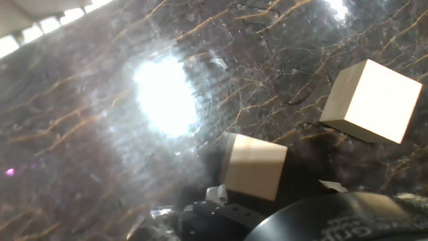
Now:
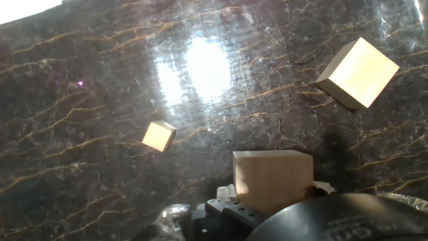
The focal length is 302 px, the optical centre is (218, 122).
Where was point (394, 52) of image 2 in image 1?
[398, 63]
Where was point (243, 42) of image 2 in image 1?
[221, 94]
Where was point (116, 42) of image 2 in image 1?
[55, 134]
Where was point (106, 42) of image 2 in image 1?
[43, 138]
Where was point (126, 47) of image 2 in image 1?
[71, 138]
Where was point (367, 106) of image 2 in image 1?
[396, 141]
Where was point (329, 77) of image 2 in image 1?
[344, 117]
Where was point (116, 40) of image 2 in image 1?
[55, 132]
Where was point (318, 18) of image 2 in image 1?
[302, 44]
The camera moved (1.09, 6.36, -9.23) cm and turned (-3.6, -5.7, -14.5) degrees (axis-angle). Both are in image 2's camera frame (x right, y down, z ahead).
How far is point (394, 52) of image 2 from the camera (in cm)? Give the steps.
In image 1: (398, 63)
Lens distortion: small
With the camera's turn undone = (398, 63) rotated by (3.6, 5.7, 14.5) degrees = (456, 93)
Shift in x = 456 - 394 = 62 px
Pixels from centre = 456 - 218 = 238 px
Depth = (focal length · move right - pixels from centre · move ahead) / shift = (302 · 1.09 - 238 · (-9.23)) / 62 = (329.18 - (-2196.74)) / 62 = 2525.92 / 62 = 40.7 cm
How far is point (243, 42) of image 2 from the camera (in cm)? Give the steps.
In image 1: (221, 94)
Lens distortion: small
With the camera's turn undone = (221, 94) rotated by (3.6, 5.7, 14.5) degrees = (260, 80)
Shift in y = 80 - 42 = 38 px
Pixels from centre = 80 - 122 = -42 px
Depth = (focal length · move down - pixels from centre · move ahead) / shift = (302 · 6.36 - (-42) · (-9.23)) / 38 = (1920.72 - 387.66) / 38 = 1533.06 / 38 = 40.3 cm
